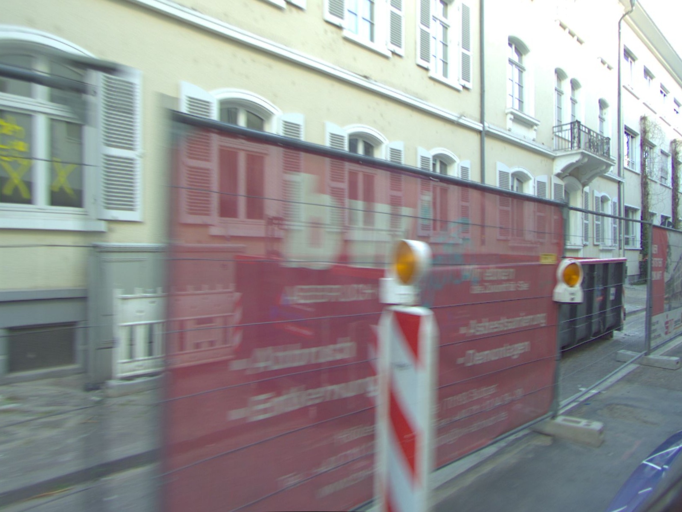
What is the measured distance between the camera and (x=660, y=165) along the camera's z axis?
26.0 m

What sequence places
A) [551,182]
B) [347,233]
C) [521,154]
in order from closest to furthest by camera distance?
[347,233] → [521,154] → [551,182]

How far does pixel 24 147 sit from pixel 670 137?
3375cm

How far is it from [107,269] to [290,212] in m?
0.71

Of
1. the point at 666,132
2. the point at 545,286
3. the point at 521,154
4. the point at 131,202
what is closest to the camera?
the point at 131,202

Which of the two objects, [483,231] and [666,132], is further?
[666,132]

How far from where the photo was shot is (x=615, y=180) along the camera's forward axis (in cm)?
1981

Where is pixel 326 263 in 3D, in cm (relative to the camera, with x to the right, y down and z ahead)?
(-7, 3, 193)

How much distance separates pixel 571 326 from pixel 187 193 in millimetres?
6381

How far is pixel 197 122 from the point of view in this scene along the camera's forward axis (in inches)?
59.6

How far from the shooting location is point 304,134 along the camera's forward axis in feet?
5.71

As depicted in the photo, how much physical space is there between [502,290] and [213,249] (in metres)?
2.31

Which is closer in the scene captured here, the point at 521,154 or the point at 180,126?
the point at 180,126

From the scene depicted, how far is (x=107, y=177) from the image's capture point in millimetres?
1350

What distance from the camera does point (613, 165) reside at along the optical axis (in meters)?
19.6

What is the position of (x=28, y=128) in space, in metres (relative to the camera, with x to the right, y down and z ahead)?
(-3.89, -1.53, 5.02)

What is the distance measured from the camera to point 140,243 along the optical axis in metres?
1.28

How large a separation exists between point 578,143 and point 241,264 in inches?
745

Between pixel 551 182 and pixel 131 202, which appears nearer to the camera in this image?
pixel 131 202

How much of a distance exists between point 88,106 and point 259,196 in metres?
0.65

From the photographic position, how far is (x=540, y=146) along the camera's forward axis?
14186mm

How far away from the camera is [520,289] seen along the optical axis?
3.35 metres

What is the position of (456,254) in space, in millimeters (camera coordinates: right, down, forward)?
(726, -13, 2734)
